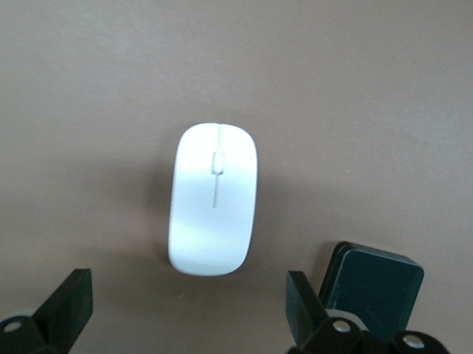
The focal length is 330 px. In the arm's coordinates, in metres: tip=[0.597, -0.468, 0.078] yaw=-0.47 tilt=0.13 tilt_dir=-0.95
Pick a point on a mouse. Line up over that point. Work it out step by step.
Mouse: pixel (214, 197)
Spot straight below the gripper: (184, 224)
Error right in the picture ≈ 0.021 m
Error up in the picture ≈ 0.020 m
Picture right, in the arm's axes = (cos(yaw), sin(yaw)) = (cos(-0.47), sin(-0.47)) = (0.892, -0.453)
Picture up, in the arm's axes = (-sin(yaw), cos(yaw)) = (0.453, 0.892)
Move = error right × picture right + error up × picture up = 0.021 × (0.892, -0.453) + 0.020 × (0.453, 0.892) = (0.028, 0.008) m
Goal = tip + move = (0.597, -0.468) + (0.028, 0.008) = (0.625, -0.460) m
Distance to move = √(0.028² + 0.008²) = 0.029 m
Already lined up (within 0.02 m)? 0.029 ≥ 0.02, so no
